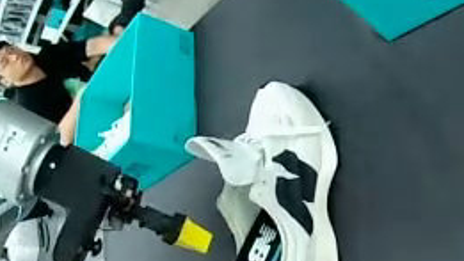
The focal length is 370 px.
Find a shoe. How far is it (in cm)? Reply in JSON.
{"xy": [285, 201], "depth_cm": 40.8}
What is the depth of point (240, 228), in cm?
43.6
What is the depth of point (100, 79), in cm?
86.7
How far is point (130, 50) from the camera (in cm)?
78.3
